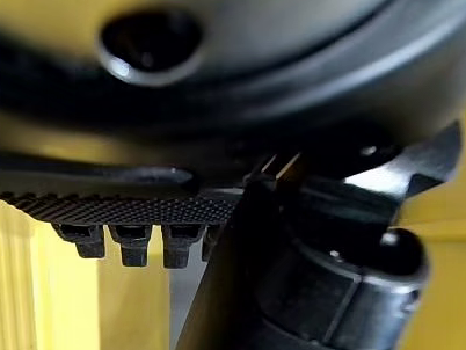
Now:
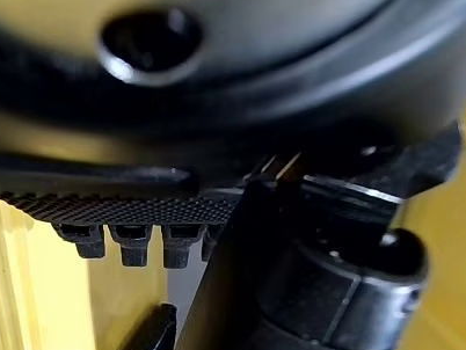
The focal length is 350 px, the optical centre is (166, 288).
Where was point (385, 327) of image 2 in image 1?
on the gripper
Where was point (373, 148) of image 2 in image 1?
on the gripper
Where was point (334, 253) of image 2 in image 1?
on the gripper
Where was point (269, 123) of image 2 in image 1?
on the gripper
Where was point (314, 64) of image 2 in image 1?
on the gripper
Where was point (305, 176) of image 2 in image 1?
on the gripper
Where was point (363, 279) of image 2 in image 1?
on the gripper
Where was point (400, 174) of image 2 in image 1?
on the gripper
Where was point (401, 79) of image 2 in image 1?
on the gripper
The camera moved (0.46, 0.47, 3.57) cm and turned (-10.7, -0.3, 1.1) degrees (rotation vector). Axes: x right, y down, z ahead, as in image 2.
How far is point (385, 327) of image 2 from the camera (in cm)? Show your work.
Same point in image 1: it moves with the camera, so can't triangulate
Depth by eye ≈ 5.3 cm
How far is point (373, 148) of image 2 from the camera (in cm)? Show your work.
Same point in image 1: it moves with the camera, so can't triangulate
Depth by eye ≈ 5.5 cm
